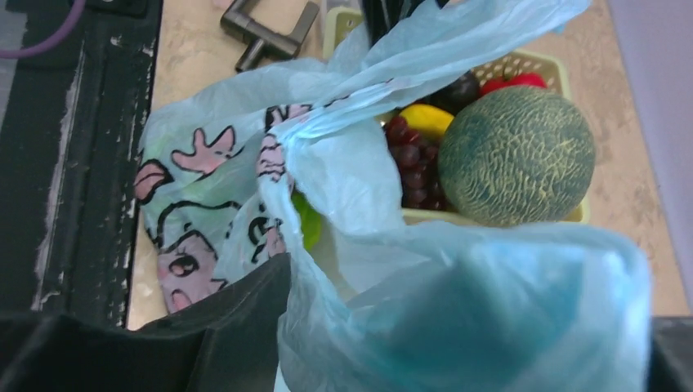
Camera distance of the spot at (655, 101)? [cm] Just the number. 57.9
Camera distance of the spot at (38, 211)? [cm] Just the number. 30.0
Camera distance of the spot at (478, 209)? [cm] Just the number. 27.8
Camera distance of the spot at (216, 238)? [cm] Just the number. 27.5
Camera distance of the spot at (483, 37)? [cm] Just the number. 21.8
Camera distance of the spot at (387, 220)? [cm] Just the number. 23.1
